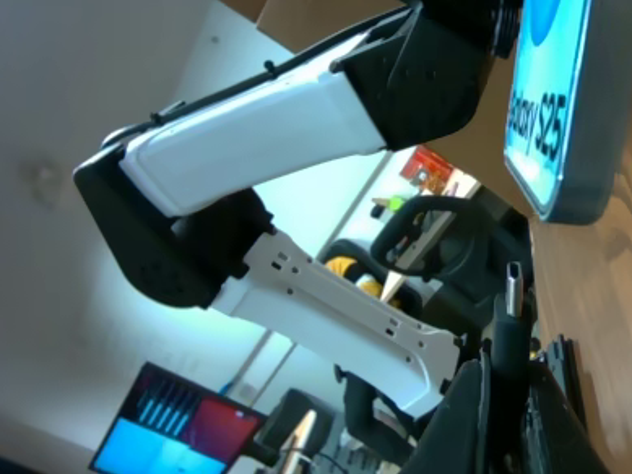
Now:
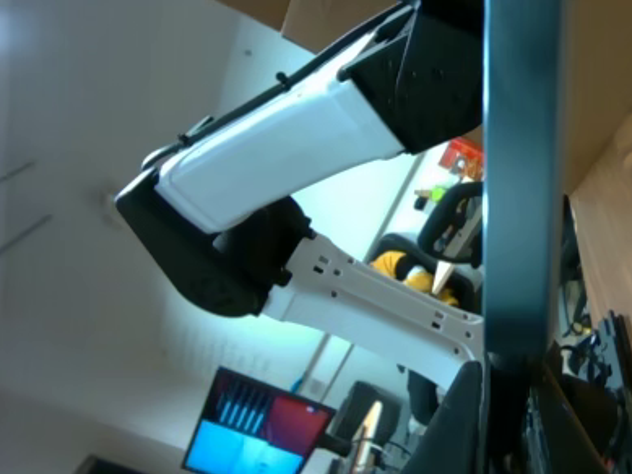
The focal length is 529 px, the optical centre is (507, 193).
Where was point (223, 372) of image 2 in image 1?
[149, 368]
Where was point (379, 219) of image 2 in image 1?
[332, 225]
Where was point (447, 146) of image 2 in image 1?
[411, 157]
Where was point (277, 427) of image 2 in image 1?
[201, 431]
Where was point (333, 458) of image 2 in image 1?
[258, 467]
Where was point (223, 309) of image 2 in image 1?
[171, 298]
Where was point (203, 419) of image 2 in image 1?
[121, 417]
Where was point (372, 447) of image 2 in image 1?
[301, 458]
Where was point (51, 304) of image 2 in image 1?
out of view
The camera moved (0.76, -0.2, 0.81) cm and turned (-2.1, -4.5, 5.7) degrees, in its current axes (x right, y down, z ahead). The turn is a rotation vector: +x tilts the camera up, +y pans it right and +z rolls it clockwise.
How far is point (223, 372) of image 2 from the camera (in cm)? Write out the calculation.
Same point in image 1: (149, 368)
Lens distortion: small
With the camera's turn undone = (149, 368) rotated by (2.1, 4.5, -5.7) degrees = (227, 370)
Disparity in x = 227 − 223 = 4 px, too small to triangulate
Depth ≈ 140.6 cm
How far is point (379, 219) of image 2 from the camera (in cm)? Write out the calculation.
Same point in image 1: (332, 225)
Lens distortion: small
With the camera's turn undone = (332, 225) rotated by (2.1, 4.5, -5.7) degrees = (380, 220)
Disparity in x = 380 − 379 = 1 px, too small to triangulate
Depth ≈ 271.1 cm
